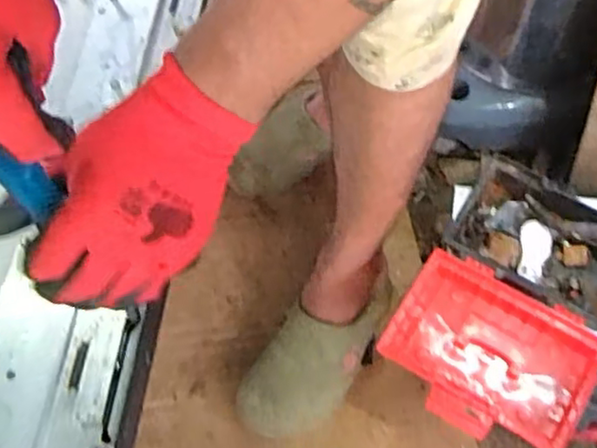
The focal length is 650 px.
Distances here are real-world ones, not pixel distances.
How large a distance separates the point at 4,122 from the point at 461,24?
355mm

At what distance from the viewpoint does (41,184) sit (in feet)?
1.174

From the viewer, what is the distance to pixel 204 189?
1.276ft

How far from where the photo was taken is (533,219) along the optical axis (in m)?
0.701

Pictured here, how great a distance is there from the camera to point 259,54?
0.345 meters

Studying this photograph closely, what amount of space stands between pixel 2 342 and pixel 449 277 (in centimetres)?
42.5

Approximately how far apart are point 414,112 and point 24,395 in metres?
0.372

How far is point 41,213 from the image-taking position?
37.5 cm

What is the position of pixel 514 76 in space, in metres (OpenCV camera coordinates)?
(0.305, -0.206, 0.877)

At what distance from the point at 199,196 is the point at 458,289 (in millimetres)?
389

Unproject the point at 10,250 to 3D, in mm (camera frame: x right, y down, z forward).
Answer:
(-221, 21, 542)

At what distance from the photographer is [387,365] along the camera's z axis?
0.792 m

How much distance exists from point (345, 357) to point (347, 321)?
0.142 feet

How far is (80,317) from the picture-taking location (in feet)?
1.665

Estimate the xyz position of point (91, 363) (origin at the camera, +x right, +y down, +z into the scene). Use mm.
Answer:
(-145, 100, 489)

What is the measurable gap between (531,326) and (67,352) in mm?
441

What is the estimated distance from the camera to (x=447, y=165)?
36.17 inches

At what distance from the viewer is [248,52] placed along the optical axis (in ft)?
1.129
